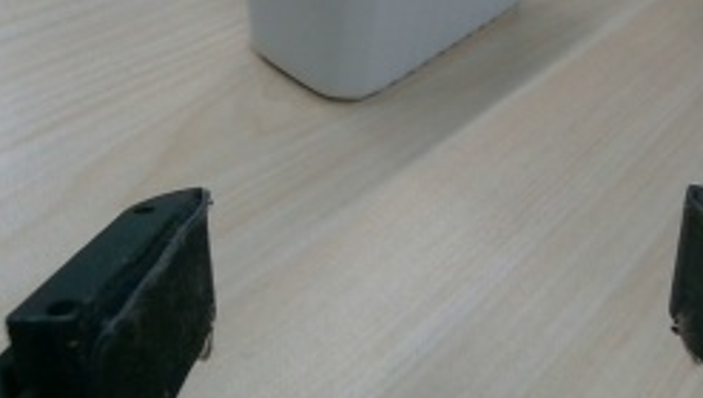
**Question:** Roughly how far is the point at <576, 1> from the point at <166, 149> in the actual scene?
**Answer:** About 23.0 centimetres.

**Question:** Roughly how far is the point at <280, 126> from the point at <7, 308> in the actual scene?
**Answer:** About 10.9 centimetres.

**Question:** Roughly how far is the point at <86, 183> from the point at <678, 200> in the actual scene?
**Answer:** About 21.6 centimetres.

